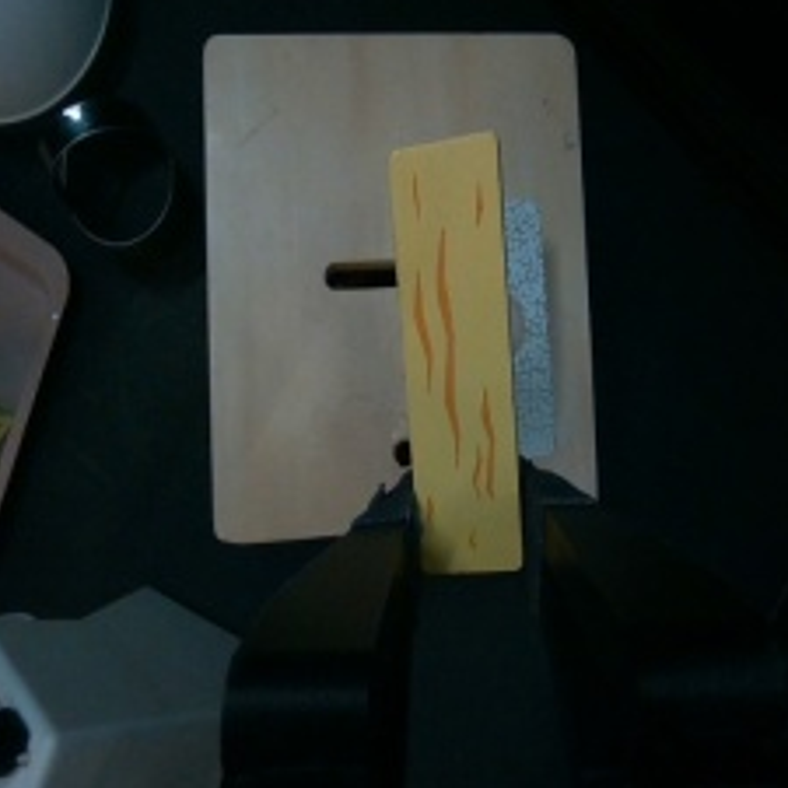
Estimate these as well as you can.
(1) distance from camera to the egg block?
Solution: 0.118 m
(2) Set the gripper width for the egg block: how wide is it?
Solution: 0.023 m
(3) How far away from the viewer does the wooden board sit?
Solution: 0.210 m
